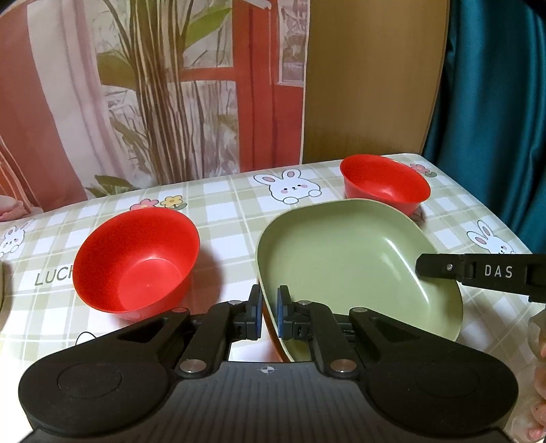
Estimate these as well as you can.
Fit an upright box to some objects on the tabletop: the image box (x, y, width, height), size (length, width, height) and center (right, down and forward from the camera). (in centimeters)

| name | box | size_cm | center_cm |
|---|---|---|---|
| red bowl | [73, 208, 127, 113] | [11.6, 10.9, 4.9] | [-12.0, 4.4, 20.6] |

